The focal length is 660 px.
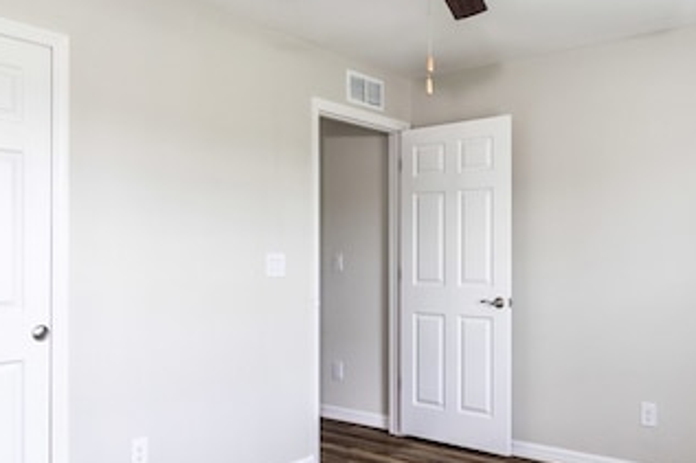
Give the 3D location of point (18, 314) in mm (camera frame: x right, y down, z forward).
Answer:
(-1245, 325, 2587)

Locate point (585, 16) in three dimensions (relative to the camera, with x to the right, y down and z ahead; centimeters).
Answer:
(120, -108, 333)

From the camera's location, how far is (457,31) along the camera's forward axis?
3616 mm

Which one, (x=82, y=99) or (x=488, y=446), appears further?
(x=488, y=446)

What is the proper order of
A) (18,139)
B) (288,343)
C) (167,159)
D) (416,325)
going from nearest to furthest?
(18,139), (167,159), (288,343), (416,325)

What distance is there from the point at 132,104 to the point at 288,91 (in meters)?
0.98

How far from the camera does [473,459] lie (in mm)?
3898

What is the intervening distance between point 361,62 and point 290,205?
3.54ft

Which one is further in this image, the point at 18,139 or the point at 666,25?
the point at 666,25

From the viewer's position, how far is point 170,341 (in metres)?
3.08

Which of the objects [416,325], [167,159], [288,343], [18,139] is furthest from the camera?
[416,325]

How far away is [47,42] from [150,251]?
925 mm

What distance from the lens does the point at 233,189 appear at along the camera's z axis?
3402 mm

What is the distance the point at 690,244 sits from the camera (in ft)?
11.0

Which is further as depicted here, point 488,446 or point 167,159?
point 488,446

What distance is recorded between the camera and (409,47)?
12.8ft

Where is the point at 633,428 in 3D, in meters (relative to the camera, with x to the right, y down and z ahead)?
(1.59, 1.10, 3.51)

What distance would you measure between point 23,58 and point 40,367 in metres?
1.19

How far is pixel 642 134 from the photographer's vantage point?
11.7 ft

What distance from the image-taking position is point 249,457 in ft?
11.2

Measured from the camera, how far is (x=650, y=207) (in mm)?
3510

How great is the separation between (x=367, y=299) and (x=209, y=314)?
5.72 feet

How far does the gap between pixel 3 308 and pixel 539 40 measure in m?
2.97
